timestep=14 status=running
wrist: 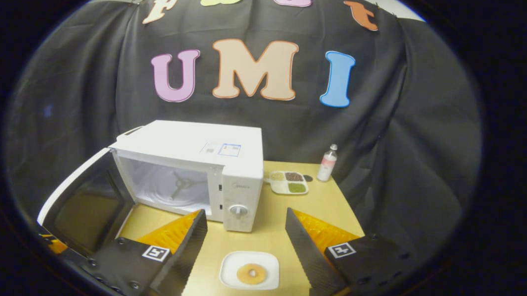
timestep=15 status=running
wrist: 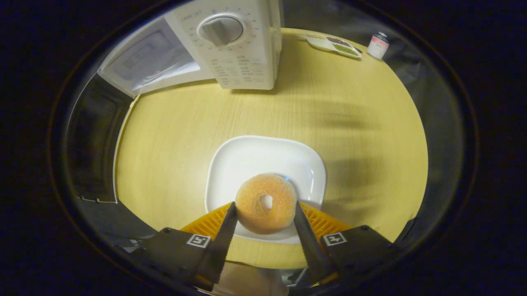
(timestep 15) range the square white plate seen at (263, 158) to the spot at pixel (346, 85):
8.4 in
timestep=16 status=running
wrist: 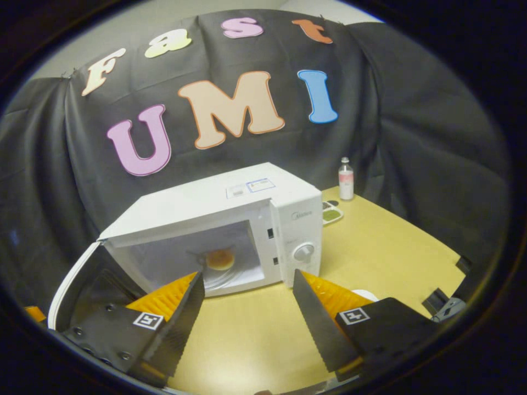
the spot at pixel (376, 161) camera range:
31.6 in
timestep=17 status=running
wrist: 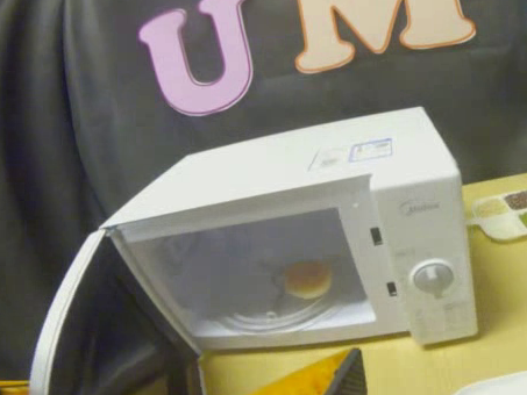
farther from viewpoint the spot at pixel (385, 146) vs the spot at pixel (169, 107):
the spot at pixel (169, 107)
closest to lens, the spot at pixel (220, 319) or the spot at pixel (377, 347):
the spot at pixel (377, 347)
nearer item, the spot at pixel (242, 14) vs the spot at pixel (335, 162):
the spot at pixel (335, 162)
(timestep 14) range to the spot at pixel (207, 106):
25.3 in
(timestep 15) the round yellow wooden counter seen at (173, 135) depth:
7.5 in
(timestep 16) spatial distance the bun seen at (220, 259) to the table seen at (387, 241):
18.9 in
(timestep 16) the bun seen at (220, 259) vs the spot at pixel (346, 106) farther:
the spot at pixel (346, 106)
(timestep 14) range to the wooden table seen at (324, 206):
20.4 in
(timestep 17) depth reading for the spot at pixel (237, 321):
20.0 in
